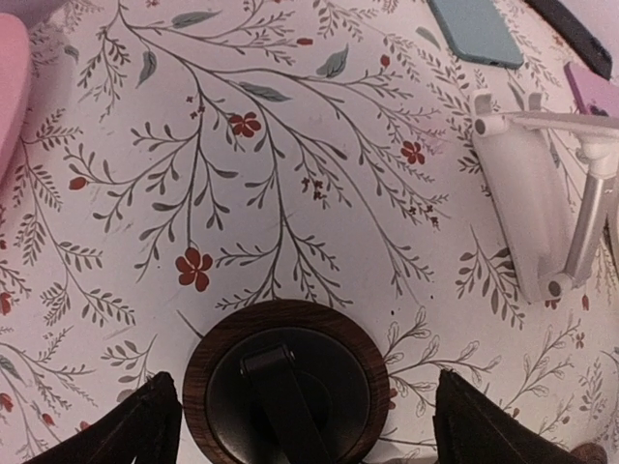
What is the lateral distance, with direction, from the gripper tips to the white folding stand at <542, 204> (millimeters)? Right by 147 millimeters.
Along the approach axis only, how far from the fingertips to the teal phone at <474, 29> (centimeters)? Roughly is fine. 18 centimeters.
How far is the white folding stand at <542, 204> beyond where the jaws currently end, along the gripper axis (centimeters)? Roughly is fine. 10 centimeters.
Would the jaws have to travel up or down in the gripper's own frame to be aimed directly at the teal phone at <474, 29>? Up.
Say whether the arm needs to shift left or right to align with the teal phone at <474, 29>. Right.
